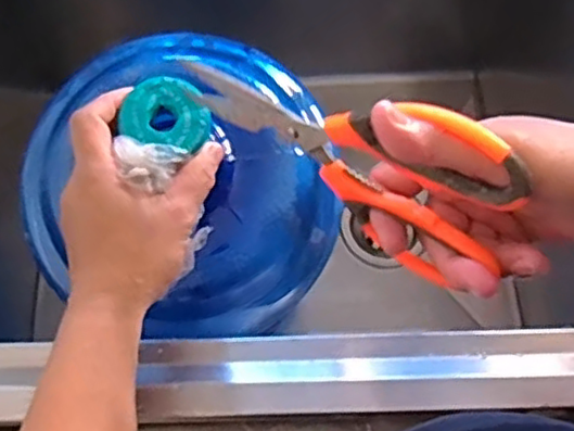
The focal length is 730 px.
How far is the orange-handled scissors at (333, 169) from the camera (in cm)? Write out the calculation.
Opposite edges: (181, 61), (503, 275)
Physical span across the view ≈ 20.0 cm
Span in pixels = √((503 - 181)² + (275 - 61)²) = 387 px
Depth = focal length · physical span / span in pixels = 730 · 20.0 / 387 = 37.7 cm
